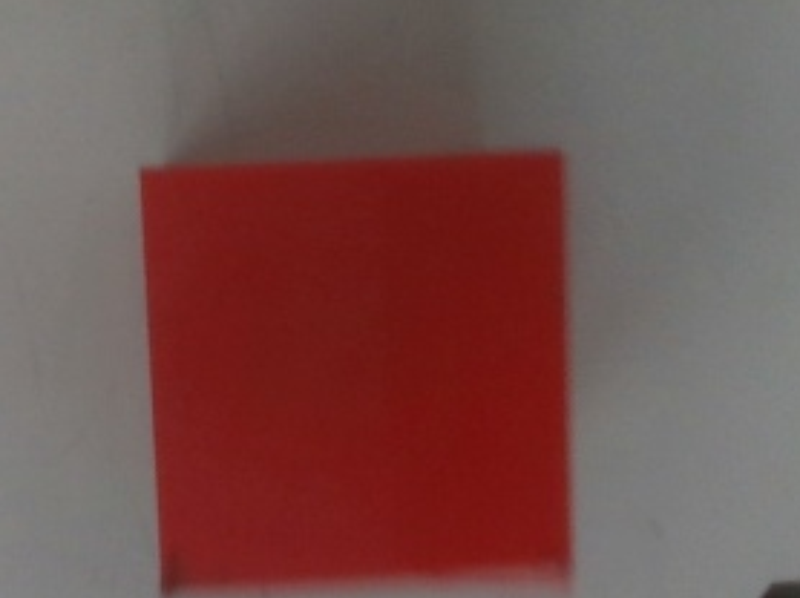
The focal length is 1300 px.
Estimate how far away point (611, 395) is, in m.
0.201
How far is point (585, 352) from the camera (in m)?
0.200
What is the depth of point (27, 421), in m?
0.198
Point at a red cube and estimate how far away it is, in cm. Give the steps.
Pixel: (352, 280)
Edges: (351, 163), (364, 580)
Span in the image = sqrt((364 - 351)**2 + (580 - 163)**2) = 417 px
True span ~ 4.8 cm
Depth = focal length * true span / span in the image = 1300 * 4.8 / 417 = 15.0 cm
